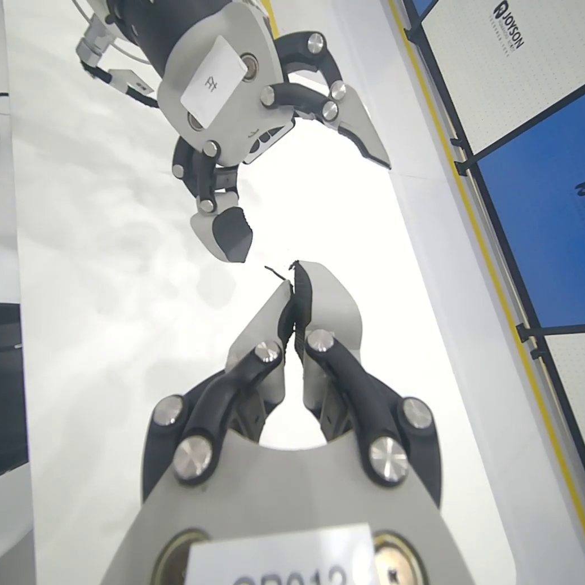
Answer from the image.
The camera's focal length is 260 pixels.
Q: Is the white sticker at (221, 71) too wide to fit between gripper fingers opened all the way to 1 centimetre?
(A) Yes
(B) No
A: (A)
Q: The white sticker: which way does the white label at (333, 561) have to move to get there, right or left?
(A) left
(B) right
A: (A)
Q: Would getting the white sticker to the white label involve moving it closer to the camera or farther from the camera?
(A) closer
(B) farther
A: (A)
Q: If the robot picked up the white label, which way would it have to carry it in the image to reach the white sticker, down or up?
(A) down
(B) up
A: (B)
